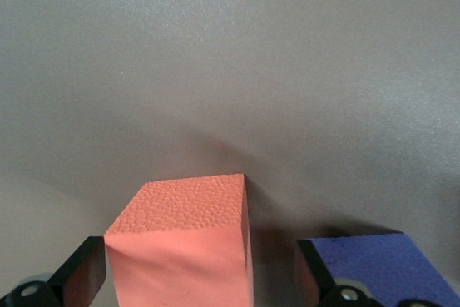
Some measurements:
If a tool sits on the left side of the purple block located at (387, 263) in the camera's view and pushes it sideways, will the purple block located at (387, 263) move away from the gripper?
Yes.
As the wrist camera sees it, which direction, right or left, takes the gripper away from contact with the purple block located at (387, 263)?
Left.
